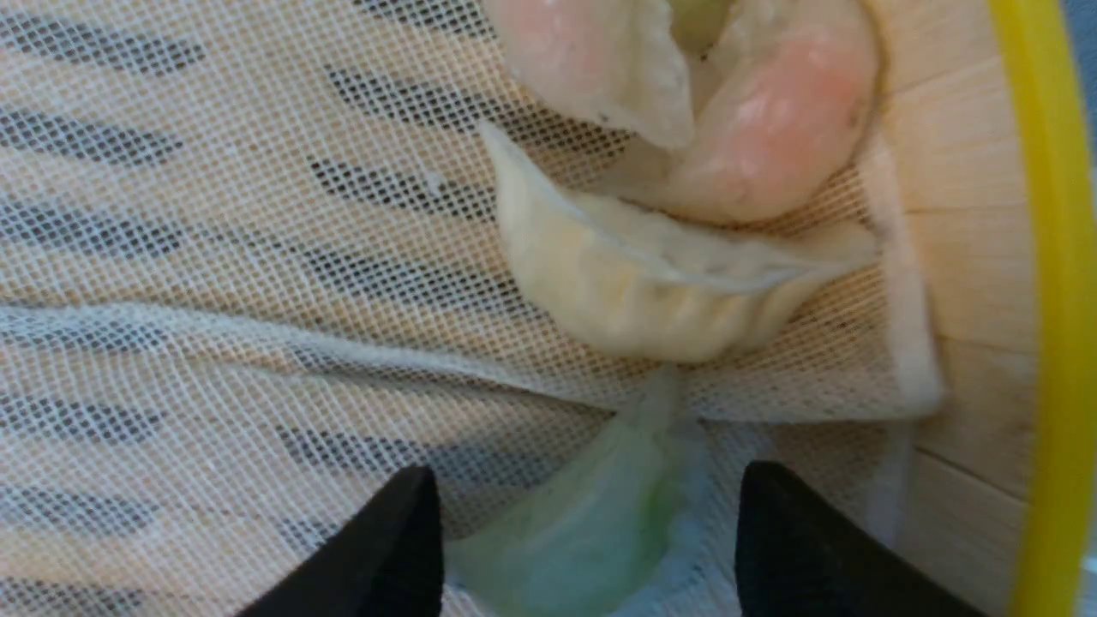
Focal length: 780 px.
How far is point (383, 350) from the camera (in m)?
0.120
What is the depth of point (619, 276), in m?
0.107
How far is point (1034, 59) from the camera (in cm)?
8.6
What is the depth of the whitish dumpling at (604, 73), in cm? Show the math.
Actual size: about 2.5 cm
Edge pixels: (512, 73), (687, 73)
Apparent size = 687 - 512 = 175 px
Distance = focal length * actual size / apparent size = 780 * 2.5 / 175 = 11.1 cm
